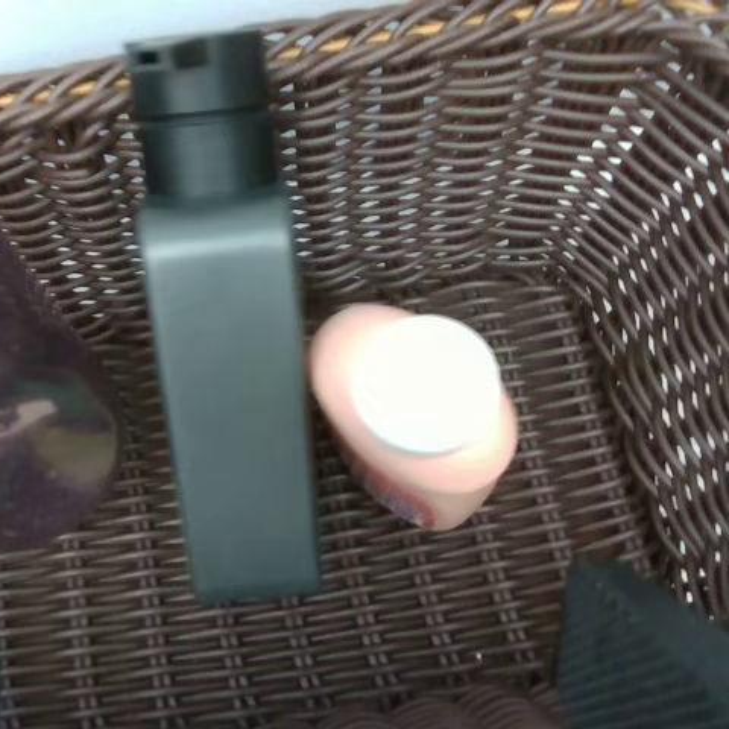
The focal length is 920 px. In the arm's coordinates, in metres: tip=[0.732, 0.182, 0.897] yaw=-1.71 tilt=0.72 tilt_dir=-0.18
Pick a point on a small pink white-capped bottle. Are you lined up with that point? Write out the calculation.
Small pink white-capped bottle: at (413, 407)
Spot straight below the gripper: (242, 633)
Offset right in the image ≈ 0.032 m
Offset up in the image ≈ 0.041 m
Image right, in the arm's axes = (cos(yaw), sin(yaw)) = (cos(-1.71), sin(-1.71)) = (-0.139, -0.990)
Image up, in the arm's axes = (-sin(yaw), cos(yaw)) = (0.990, -0.139)
Move = offset right × image right + offset up × image up = 0.032 × (-0.139, -0.990) + 0.041 × (0.990, -0.139) = (0.036, -0.037) m
Target = tip + move = (0.732, 0.182) + (0.036, -0.037) = (0.768, 0.145) m
Length of the move = √(0.036² + (-0.037)²) = 0.052 m
Lined up (within 0.02 m)? 0.052 ≥ 0.02, so no
